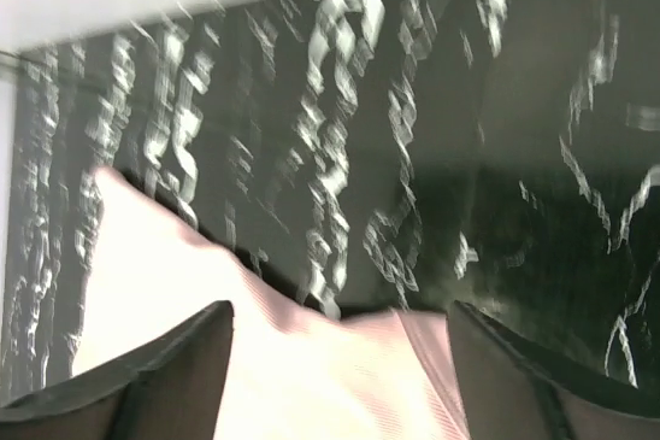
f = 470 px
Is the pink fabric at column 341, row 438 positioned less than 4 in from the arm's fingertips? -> no
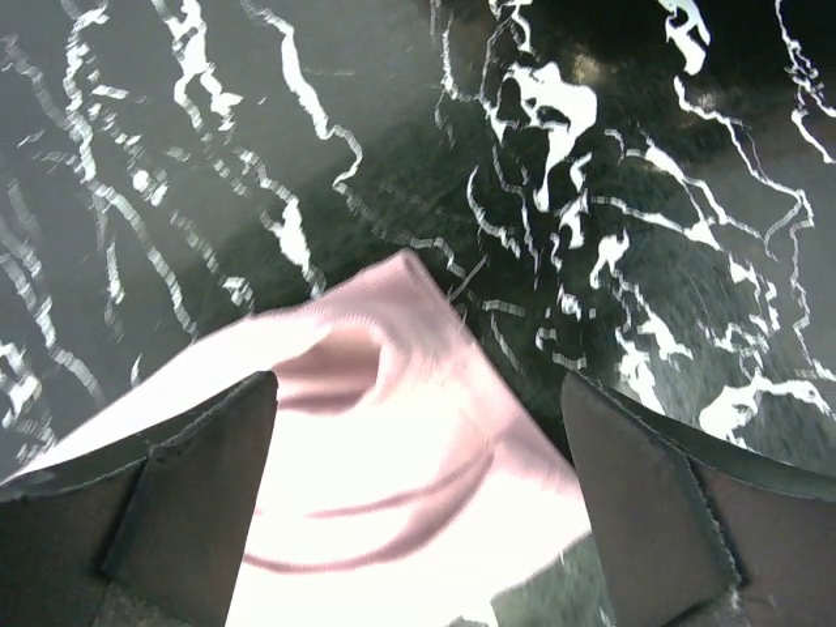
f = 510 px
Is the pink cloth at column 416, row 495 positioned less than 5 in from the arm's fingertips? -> yes
